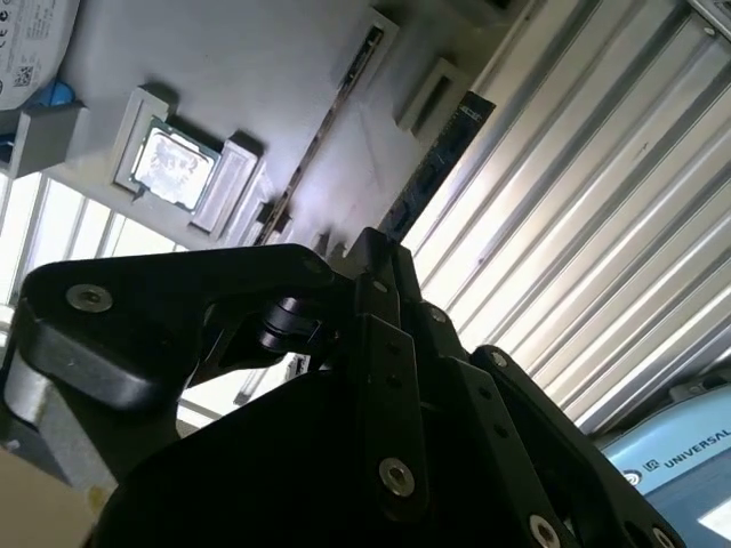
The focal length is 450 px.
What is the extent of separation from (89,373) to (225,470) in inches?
0.96

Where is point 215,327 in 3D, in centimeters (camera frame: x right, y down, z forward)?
(-3.0, 1.1, 9.1)

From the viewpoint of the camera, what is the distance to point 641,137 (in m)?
0.23

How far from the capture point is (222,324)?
0.09m

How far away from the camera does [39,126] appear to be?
0.20 meters

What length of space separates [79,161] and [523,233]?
245 millimetres

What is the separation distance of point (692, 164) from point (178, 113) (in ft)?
0.88

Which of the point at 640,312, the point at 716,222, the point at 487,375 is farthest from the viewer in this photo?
the point at 640,312

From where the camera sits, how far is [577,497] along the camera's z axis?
0.08 meters

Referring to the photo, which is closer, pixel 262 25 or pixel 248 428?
pixel 248 428

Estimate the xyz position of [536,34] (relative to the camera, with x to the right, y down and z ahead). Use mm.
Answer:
(81, -113, 212)

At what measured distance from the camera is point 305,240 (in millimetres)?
252

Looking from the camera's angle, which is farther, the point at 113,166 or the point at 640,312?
the point at 640,312

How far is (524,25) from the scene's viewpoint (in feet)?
0.69

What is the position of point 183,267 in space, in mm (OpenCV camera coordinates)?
(-36, -1, 89)

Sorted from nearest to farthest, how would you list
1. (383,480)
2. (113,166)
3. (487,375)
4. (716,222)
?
(383,480)
(487,375)
(113,166)
(716,222)

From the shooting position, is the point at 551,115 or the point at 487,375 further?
the point at 551,115

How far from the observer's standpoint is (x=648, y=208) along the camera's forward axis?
25.1 centimetres

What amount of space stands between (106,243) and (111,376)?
23.5 centimetres

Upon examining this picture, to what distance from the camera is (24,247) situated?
26.8 cm

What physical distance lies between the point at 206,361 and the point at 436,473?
49 mm

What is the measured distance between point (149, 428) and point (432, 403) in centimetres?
5.4

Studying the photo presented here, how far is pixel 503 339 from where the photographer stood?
0.29 meters
